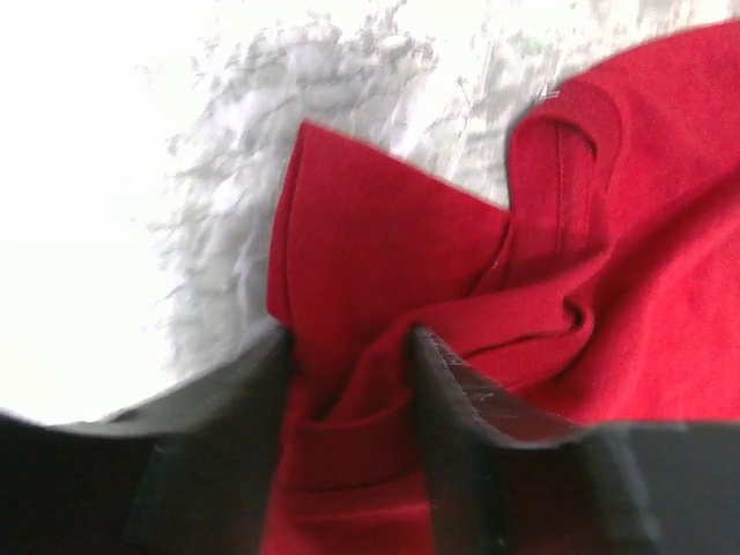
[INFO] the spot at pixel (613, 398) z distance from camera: 6.6 inches.
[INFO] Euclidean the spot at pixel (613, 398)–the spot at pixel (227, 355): 5.6 inches.
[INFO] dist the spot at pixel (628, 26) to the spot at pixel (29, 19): 7.2 inches.
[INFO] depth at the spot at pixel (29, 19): 4.2 inches.
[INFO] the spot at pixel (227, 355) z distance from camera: 5.8 inches.
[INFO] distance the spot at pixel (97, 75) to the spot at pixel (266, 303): 3.0 inches.
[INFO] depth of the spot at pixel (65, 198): 4.7 inches.
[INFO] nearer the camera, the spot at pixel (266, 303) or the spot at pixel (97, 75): The spot at pixel (97, 75).
